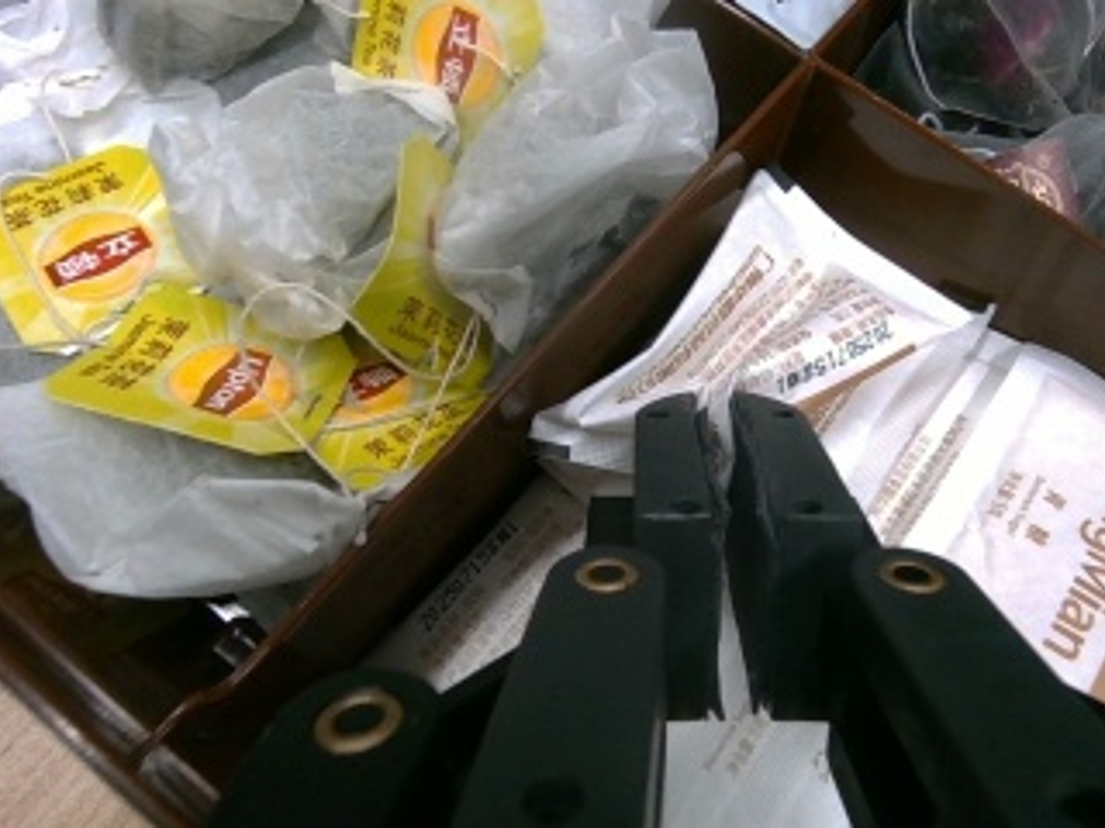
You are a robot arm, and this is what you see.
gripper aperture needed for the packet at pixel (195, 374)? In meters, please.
About 0.031 meters
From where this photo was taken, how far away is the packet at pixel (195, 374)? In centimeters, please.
About 10.3 centimeters
